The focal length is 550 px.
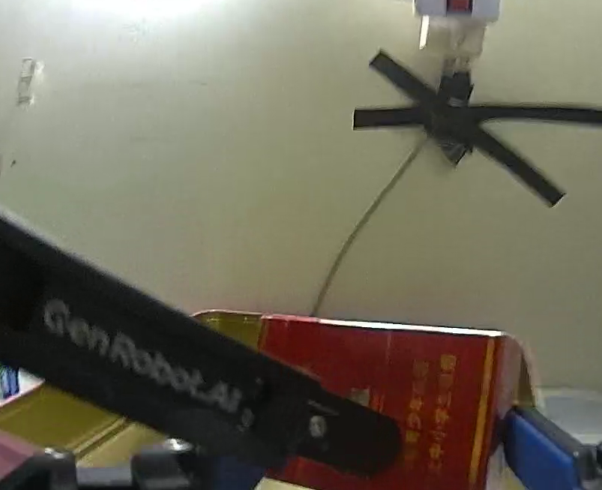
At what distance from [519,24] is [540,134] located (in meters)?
0.104

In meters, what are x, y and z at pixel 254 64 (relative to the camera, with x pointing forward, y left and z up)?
(0.489, 0.046, 0.167)

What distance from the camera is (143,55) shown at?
0.508m

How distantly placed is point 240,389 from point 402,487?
0.048 meters

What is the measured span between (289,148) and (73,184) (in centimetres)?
23.5

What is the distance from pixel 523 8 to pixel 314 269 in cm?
31.0

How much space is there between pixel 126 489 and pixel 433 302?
17.10 inches

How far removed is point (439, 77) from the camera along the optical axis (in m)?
0.460

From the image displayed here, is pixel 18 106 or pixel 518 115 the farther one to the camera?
pixel 18 106

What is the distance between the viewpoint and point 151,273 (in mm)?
535

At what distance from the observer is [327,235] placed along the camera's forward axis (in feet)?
1.633

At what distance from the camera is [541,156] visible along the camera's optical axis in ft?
1.485

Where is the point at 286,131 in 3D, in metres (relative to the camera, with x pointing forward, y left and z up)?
(0.492, 0.014, 0.103)

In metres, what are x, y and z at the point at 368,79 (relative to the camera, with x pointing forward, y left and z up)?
(0.472, -0.057, 0.148)

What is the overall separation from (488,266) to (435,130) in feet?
0.430

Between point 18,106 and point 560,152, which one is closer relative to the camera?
point 560,152

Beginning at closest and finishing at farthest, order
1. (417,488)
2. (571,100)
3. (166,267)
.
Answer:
1. (417,488)
2. (571,100)
3. (166,267)

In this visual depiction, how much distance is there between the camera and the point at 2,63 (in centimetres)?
54.1

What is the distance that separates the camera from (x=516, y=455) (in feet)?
0.346

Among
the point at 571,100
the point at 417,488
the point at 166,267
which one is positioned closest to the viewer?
the point at 417,488

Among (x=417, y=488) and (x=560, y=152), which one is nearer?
(x=417, y=488)

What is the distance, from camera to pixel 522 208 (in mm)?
462

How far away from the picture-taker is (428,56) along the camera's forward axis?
45.9 cm
